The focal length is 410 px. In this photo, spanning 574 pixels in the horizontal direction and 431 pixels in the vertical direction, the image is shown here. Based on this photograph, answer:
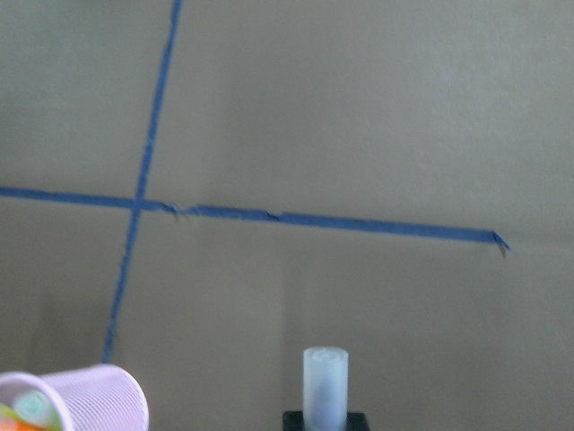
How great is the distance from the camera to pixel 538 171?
12.80 inches

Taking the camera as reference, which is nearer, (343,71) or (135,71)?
(343,71)

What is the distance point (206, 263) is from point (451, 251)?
0.664 feet

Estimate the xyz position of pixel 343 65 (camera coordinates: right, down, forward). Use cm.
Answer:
(5.0, -13.6, 38.0)

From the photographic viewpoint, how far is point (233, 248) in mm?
359

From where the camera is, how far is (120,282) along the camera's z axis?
37.3 centimetres

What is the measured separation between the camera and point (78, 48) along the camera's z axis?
447 mm

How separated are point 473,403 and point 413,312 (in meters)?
0.074

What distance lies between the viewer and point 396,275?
12.91 inches

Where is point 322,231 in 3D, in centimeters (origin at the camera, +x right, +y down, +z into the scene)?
(2.9, 1.4, 34.8)

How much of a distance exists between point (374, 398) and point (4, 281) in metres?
0.356

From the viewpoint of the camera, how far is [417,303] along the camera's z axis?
0.320 m

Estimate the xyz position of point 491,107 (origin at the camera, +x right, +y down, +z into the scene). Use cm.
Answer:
(16.9, -8.9, 34.5)

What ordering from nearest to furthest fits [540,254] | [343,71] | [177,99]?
[540,254]
[343,71]
[177,99]

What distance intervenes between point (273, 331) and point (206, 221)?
11.3 centimetres

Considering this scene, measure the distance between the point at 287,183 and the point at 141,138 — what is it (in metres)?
0.156

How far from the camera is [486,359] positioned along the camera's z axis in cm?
30.2

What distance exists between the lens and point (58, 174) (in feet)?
1.358

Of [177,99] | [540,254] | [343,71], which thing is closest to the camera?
[540,254]

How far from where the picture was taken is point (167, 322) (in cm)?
35.6

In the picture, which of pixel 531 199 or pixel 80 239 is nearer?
pixel 531 199

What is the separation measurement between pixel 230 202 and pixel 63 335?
0.192m
